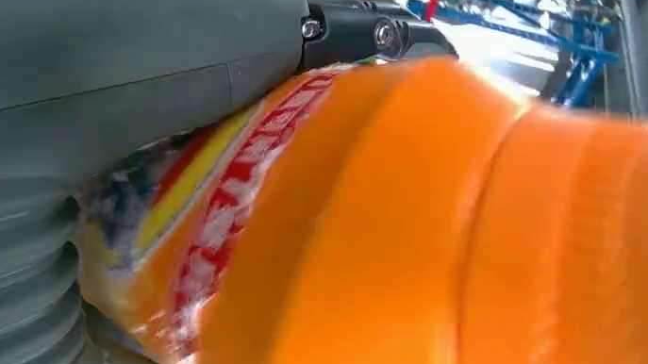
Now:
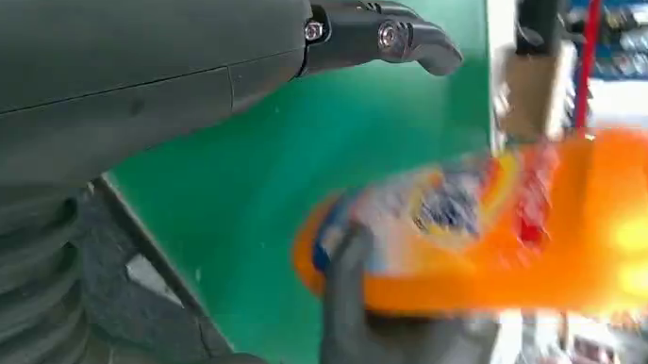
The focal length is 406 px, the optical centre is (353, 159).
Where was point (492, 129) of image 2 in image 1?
hidden
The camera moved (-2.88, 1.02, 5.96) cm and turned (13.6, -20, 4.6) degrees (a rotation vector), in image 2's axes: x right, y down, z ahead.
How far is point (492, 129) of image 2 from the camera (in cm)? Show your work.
In image 1: hidden, so can't triangulate
Depth by eye ≈ 102.7 cm
